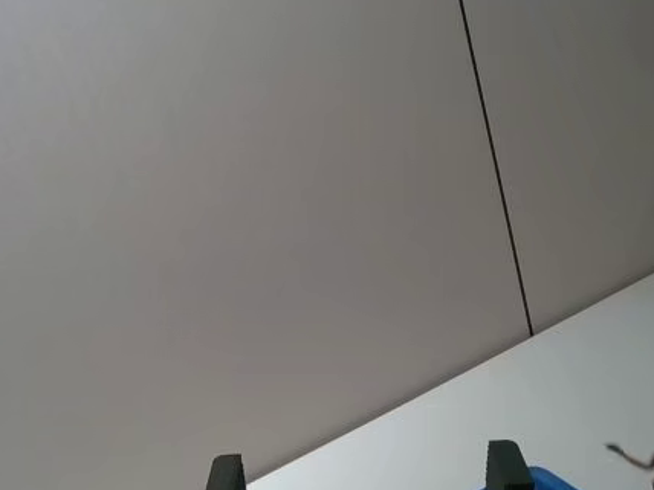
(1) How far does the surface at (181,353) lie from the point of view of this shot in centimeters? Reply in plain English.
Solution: 53.4 cm, roughly.
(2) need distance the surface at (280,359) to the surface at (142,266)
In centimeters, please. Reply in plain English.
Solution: I get 15.6 cm.
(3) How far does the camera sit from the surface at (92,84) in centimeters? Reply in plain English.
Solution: Close to 48.1 cm.
